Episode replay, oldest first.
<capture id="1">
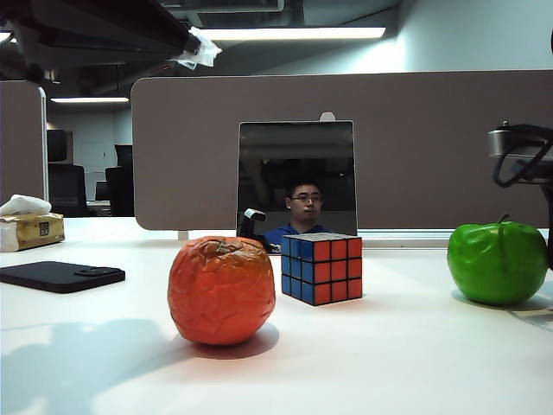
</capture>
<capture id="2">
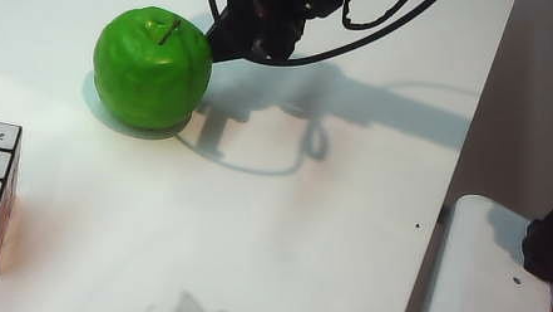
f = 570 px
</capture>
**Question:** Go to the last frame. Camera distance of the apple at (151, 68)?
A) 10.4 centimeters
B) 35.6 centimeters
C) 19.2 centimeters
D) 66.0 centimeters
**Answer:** B

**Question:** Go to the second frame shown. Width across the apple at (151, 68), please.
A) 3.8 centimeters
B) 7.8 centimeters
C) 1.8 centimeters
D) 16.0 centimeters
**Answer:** B

